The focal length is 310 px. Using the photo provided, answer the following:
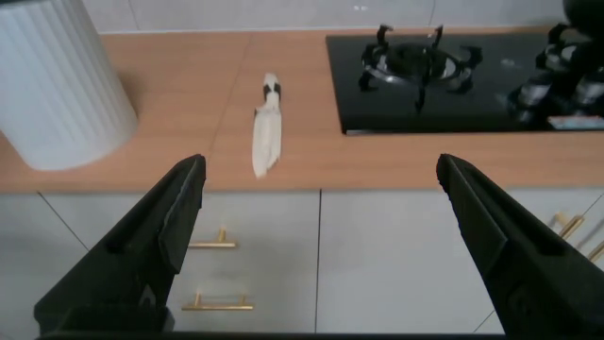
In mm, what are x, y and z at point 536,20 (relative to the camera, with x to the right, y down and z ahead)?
(645, -407, 828)

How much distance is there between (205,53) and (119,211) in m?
0.417

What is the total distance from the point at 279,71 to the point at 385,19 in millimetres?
388

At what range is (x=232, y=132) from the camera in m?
0.482

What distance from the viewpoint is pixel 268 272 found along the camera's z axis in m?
0.602

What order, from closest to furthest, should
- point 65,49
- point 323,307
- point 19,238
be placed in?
point 65,49, point 19,238, point 323,307

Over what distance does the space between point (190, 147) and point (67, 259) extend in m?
0.334

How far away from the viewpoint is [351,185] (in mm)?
407

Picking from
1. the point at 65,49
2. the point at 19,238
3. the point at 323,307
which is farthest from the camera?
the point at 323,307

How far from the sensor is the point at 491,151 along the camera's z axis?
1.477 ft

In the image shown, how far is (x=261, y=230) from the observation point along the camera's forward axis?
0.493 m

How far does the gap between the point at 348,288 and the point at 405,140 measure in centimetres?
37.1

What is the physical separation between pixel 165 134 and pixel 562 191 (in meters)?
0.590

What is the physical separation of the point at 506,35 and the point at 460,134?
48.8cm

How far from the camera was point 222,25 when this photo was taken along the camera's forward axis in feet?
2.697

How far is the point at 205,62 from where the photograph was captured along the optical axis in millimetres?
663

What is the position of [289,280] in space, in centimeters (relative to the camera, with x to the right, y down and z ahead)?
(-2.0, 22.4, 62.9)

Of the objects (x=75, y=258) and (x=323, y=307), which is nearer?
(x=75, y=258)

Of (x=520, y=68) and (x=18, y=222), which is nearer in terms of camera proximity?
(x=18, y=222)

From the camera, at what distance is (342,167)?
0.423m

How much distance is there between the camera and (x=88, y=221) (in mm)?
457

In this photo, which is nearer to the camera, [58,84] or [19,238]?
[58,84]

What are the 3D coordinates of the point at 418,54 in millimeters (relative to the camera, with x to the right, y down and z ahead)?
(244, -237, 628)
